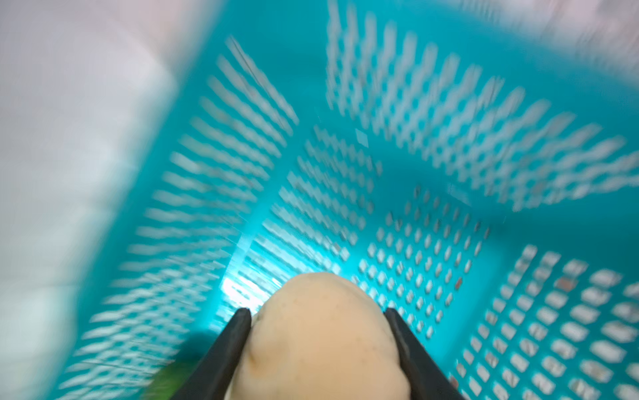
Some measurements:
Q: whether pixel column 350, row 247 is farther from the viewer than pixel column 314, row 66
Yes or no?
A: Yes
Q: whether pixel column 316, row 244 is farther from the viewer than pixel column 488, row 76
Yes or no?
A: Yes
